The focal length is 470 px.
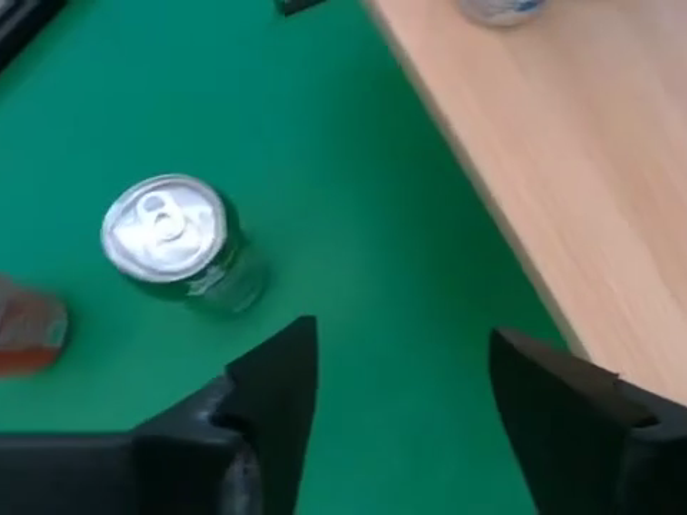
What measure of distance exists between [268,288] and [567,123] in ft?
0.715

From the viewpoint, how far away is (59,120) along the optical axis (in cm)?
35.5

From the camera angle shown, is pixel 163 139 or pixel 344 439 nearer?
pixel 344 439

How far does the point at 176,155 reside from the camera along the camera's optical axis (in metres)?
0.355

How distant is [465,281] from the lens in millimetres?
347

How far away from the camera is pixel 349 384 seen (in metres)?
0.325

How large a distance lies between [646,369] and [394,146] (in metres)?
0.238

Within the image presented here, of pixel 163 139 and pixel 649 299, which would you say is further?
pixel 163 139

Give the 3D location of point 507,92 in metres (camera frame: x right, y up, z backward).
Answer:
(0.080, 0.080, -0.222)

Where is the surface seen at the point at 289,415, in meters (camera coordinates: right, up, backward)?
(-0.009, -0.027, -0.080)

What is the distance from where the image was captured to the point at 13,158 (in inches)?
13.65

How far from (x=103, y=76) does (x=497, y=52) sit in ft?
0.984

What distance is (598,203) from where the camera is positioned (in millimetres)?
212

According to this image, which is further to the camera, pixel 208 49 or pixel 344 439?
pixel 208 49

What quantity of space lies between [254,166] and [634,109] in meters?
0.251

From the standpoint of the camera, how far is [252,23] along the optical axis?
1.259 feet

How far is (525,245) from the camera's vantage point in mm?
205

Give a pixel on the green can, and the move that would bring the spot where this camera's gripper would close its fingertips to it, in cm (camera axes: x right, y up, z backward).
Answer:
(176,242), offset (-8.9, 2.7, -10.5)
